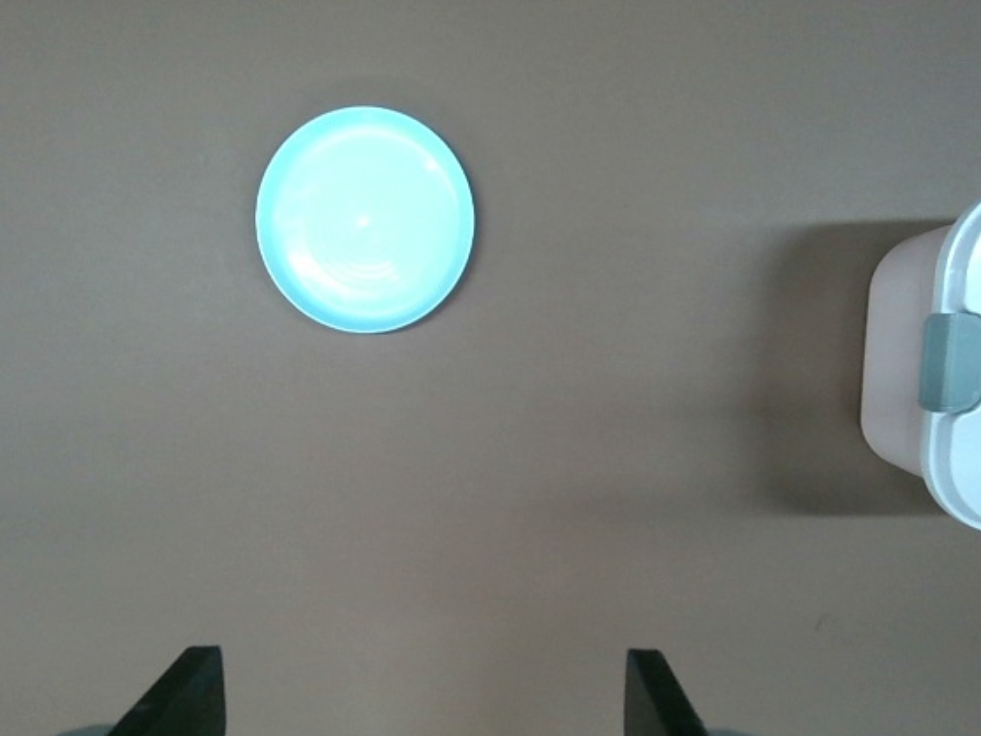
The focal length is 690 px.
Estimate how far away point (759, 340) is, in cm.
59.6
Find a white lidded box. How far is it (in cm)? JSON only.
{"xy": [976, 377], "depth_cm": 44.0}
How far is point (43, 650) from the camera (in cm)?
66.2
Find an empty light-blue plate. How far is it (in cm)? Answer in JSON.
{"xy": [365, 220], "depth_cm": 58.5}
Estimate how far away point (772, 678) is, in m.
0.644
